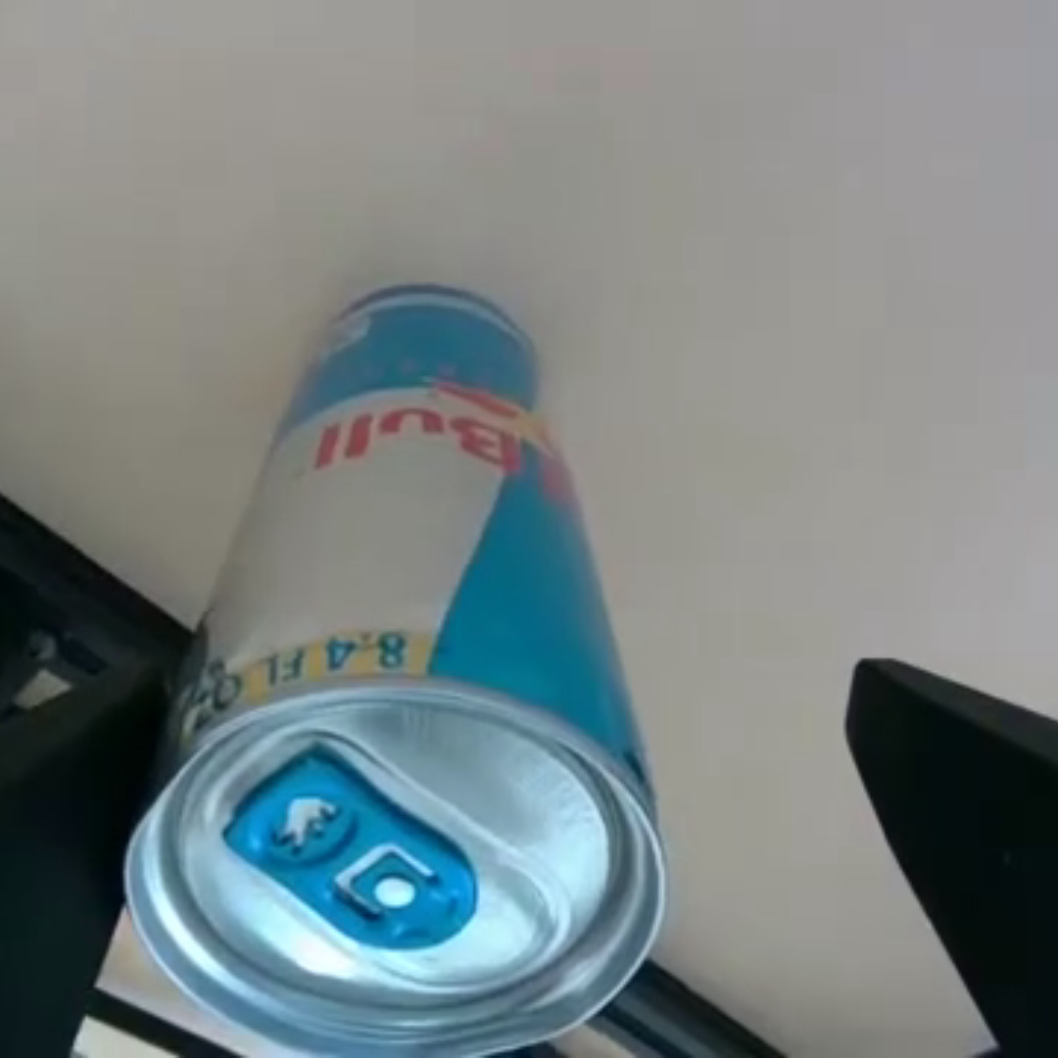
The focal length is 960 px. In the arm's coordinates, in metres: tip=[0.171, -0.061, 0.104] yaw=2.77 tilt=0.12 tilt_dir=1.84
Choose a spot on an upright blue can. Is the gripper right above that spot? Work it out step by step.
Upright blue can: at (412, 768)
Spot straight below the gripper: (510, 705)
Gap right in the picture: about -0.012 m
Gap up in the picture: about 0.001 m
Picture right, in the arm's axes = (cos(yaw), sin(yaw)) = (cos(2.77), sin(2.77)) = (-0.932, 0.363)
Picture up, in the arm's axes = (-sin(yaw), cos(yaw)) = (-0.363, -0.932)
Move = gap right * picture right + gap up * picture up = -0.012 * (-0.932, 0.363) + 0.001 * (-0.363, -0.932) = (0.011, -0.005) m
Goal = tip + move = (0.171, -0.061) + (0.011, -0.005) = (0.182, -0.066) m
Distance to move = sqrt(0.011^2 + (-0.005)^2) = 0.012 m
Lined up (within 0.02 m)? 0.012 < 0.02, so yes
